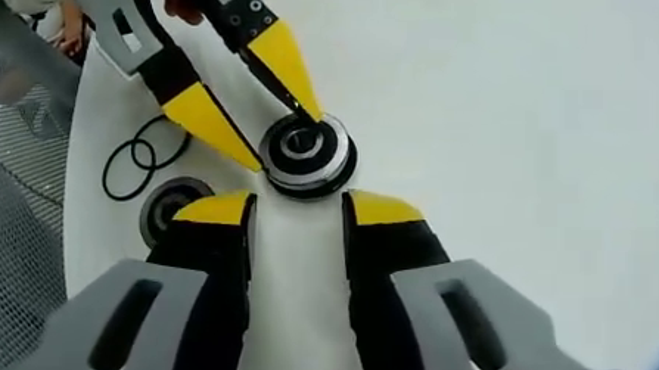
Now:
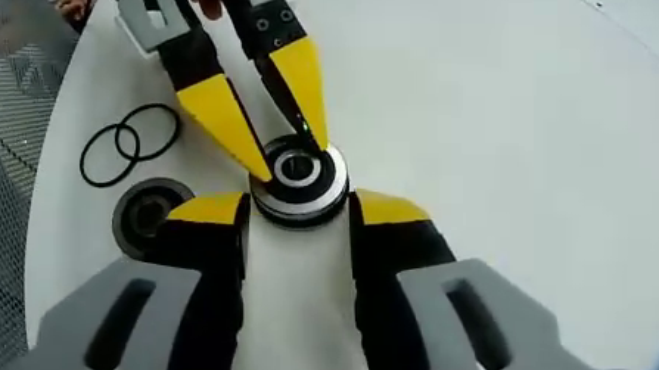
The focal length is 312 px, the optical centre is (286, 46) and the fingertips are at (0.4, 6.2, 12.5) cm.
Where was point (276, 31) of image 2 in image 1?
[249, 22]
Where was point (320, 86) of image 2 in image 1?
[303, 64]
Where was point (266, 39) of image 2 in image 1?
[241, 32]
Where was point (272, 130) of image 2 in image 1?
[267, 116]
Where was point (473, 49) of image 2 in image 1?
[455, 9]
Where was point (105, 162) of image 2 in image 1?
[125, 177]
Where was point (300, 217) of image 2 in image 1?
[311, 185]
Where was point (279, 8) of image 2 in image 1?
[247, 0]
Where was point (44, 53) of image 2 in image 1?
[51, 93]
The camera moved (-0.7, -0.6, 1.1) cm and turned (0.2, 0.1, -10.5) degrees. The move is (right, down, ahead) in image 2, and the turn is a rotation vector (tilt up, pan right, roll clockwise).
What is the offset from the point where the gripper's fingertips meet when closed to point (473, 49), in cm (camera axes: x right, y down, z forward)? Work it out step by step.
In image 1: (455, 9)
Lens distortion: too large to triangulate
Depth by eye ~ 20.8 cm
Right of the camera ~ 14.3 cm
Down from the camera ~ 0.2 cm
Offset = (right, down, depth) - fingertips = (14.3, 0.2, 20.8) - (0.4, 6.2, 12.5) = (13.9, -6.0, 8.3) cm
Between the fingers? no
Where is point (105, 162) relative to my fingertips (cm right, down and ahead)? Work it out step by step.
In image 1: (125, 177)
Lens distortion: too large to triangulate
Depth by eye ~ 14.9 cm
Right of the camera ~ -10.5 cm
Down from the camera ~ 6.7 cm
Offset = (right, down, depth) - fingertips = (-10.5, 6.7, 14.9) - (0.4, 6.2, 12.5) = (-10.9, 0.5, 2.4) cm
Between the fingers? no
